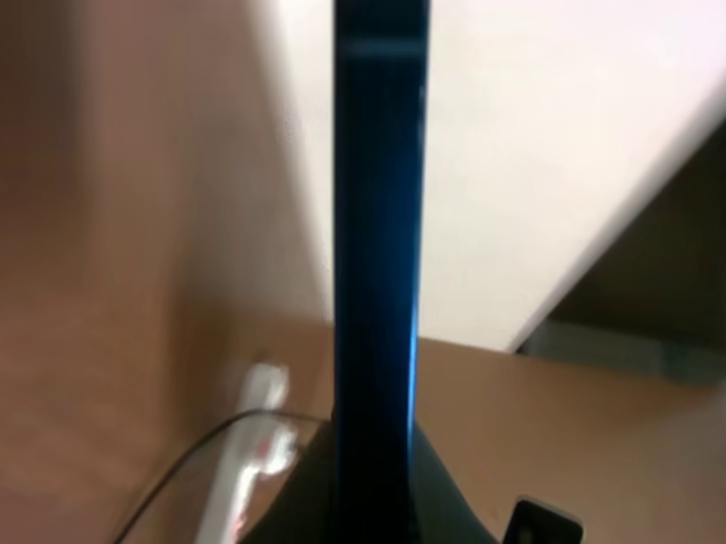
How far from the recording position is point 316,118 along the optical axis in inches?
19.14

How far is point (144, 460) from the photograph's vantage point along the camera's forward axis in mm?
336

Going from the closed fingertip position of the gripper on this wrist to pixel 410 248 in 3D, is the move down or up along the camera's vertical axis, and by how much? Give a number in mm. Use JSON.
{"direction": "up", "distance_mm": 37}

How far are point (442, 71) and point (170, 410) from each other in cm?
33.6

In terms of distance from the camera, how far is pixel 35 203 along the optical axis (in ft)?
0.651

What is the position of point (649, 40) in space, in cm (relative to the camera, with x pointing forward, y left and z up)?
(34.0, -20.3, 16.4)

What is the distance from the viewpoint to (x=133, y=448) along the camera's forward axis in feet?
1.043

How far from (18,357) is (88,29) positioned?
140 mm

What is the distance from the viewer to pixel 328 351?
1075mm

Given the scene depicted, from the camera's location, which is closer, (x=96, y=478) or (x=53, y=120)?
(x=53, y=120)

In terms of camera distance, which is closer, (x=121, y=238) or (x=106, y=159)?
(x=106, y=159)

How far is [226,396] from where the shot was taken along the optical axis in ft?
1.561

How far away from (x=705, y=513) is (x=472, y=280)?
0.584 meters

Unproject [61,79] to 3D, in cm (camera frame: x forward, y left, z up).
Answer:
(19.9, 12.1, 7.8)

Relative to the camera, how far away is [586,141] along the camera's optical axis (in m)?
0.441

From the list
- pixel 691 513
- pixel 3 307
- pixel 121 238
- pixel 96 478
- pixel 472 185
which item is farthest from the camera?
pixel 691 513

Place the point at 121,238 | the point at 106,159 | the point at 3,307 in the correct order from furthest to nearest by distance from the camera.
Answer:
1. the point at 121,238
2. the point at 106,159
3. the point at 3,307

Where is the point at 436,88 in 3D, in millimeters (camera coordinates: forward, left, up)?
(415, -62, 156)

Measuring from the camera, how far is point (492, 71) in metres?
0.388

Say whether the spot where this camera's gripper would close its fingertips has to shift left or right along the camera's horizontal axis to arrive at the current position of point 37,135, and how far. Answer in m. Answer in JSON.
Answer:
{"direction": "left", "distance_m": 0.128}

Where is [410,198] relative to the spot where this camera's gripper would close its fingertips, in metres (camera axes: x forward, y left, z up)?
(-0.040, -0.004, 0.042)

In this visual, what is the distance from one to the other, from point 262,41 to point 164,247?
0.634 feet

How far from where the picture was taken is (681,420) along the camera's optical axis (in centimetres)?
87.8

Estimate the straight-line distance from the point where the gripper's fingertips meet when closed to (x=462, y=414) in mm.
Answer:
876

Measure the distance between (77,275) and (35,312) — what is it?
0.090 feet

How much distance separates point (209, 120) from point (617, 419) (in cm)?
88.2

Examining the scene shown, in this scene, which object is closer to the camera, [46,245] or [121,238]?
[46,245]
